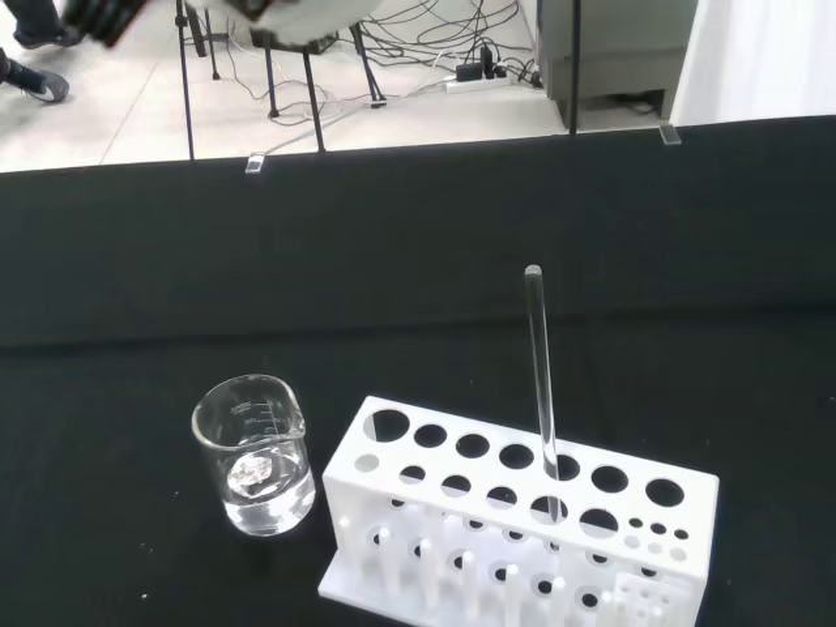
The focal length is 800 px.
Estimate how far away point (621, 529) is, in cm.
45.0
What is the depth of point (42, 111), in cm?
293.6
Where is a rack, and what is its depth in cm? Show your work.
Position in the image: (524, 524)
Edge pixels: (325, 494), (705, 582)
Apparent size = √((705 − 325)² + (582 − 494)²) = 390 px
Actual size ≈ 22.7 cm
Distance = focal length × actual size / apparent size = 800 × 22.7 / 390 = 46.6 cm
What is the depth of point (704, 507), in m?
0.46
